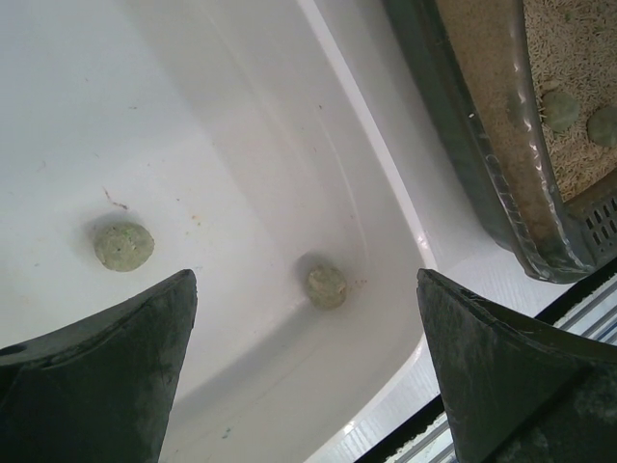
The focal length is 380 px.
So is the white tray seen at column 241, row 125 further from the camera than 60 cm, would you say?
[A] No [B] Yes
[A] No
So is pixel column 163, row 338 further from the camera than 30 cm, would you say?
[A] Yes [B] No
[B] No
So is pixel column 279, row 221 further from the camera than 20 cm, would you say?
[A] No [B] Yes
[B] Yes
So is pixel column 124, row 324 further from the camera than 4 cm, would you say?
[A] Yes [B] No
[A] Yes
